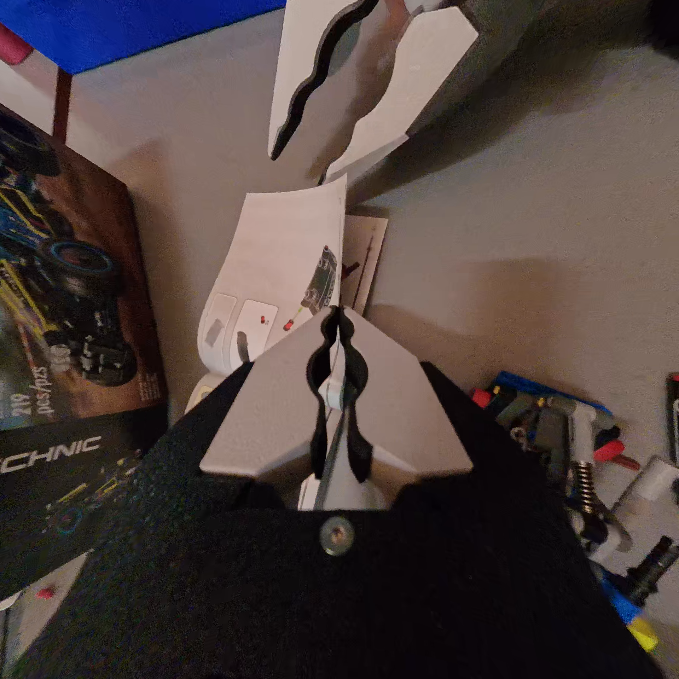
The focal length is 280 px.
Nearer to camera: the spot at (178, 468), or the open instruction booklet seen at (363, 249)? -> the spot at (178, 468)
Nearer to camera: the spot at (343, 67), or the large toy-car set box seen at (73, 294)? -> the large toy-car set box seen at (73, 294)
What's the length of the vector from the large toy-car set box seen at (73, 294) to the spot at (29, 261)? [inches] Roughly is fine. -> 1 inch
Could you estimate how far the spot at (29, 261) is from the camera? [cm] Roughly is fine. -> 15 centimetres
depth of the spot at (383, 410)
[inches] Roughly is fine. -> 3 inches
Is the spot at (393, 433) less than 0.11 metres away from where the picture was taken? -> yes
